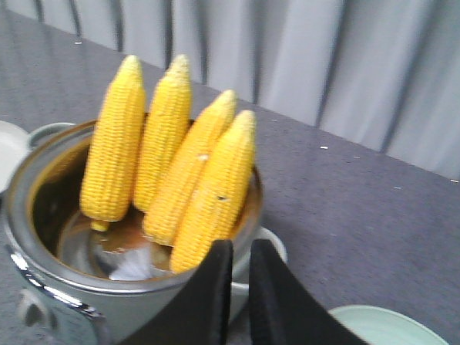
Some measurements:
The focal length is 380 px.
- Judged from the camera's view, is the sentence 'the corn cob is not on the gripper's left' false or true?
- False.
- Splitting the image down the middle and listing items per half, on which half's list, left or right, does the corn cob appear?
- Left.
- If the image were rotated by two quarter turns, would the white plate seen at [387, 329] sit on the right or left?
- Left.
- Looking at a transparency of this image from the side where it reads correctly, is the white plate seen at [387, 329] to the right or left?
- Right.
